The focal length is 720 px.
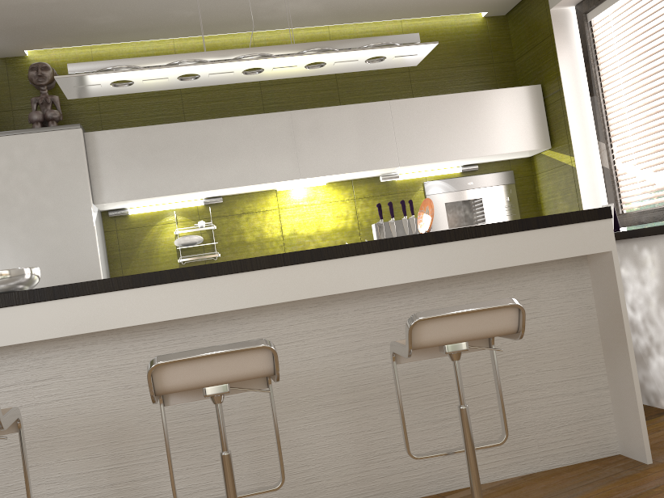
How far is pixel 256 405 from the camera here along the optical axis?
303 cm

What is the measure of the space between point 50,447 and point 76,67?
1.58 m

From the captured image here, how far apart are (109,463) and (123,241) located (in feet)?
6.27

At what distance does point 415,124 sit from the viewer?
4592 millimetres

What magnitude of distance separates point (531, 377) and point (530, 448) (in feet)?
1.04

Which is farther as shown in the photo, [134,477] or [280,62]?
[280,62]

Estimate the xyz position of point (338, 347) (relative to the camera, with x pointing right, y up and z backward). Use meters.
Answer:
(0.03, -0.43, -3.11)

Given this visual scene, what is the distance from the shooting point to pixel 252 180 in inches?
172

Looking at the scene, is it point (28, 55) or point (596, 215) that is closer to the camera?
point (596, 215)

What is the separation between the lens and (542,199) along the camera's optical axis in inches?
197

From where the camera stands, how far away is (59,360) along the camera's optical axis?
2.89m

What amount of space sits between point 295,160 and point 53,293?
2046 mm

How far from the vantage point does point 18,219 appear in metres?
3.97

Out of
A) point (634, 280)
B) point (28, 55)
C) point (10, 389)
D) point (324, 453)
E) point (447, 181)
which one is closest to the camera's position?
point (10, 389)

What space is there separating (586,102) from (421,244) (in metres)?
2.23

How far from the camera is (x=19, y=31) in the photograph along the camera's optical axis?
4098mm

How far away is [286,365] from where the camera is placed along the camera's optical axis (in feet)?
10.0

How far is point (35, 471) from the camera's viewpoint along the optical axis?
9.32ft

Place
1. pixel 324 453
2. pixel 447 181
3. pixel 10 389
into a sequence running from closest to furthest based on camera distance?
1. pixel 10 389
2. pixel 324 453
3. pixel 447 181

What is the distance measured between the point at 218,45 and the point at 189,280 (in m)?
2.42

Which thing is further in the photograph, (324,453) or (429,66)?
(429,66)

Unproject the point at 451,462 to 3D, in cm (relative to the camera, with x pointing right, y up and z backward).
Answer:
(53, -94, -318)

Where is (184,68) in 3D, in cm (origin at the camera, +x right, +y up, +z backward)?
(-63, 77, -306)
